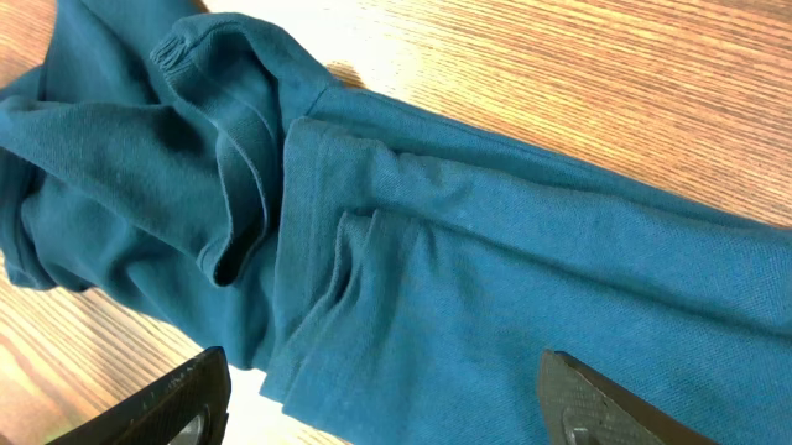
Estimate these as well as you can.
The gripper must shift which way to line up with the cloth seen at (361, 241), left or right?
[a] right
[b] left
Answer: b
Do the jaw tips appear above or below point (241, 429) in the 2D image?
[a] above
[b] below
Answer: a
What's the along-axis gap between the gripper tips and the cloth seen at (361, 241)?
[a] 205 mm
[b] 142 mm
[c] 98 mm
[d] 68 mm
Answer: c
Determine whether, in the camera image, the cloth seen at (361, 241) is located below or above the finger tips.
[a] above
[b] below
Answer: a
